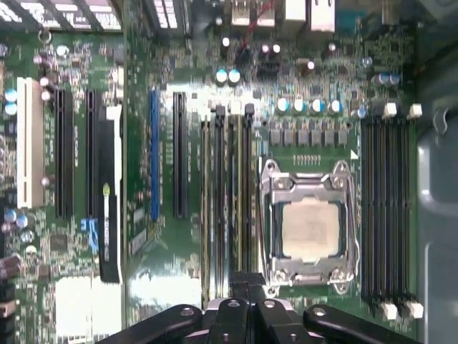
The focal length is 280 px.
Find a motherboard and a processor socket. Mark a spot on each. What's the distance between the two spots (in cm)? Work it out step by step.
Motherboard: at (169, 165), depth ≈ 20.8 cm
Processor socket: at (309, 227), depth ≈ 20.9 cm
Offset across the image ≈ 11.3 cm
Depth offset = 20.9 - 20.8 = 0.1 cm
Straight-line distance = √(offset across the image² + depth offset²) = √(11.3² + 0.1²) = 11.3 cm
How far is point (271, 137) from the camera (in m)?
0.209
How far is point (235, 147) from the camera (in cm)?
21.0
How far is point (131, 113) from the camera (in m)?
0.144
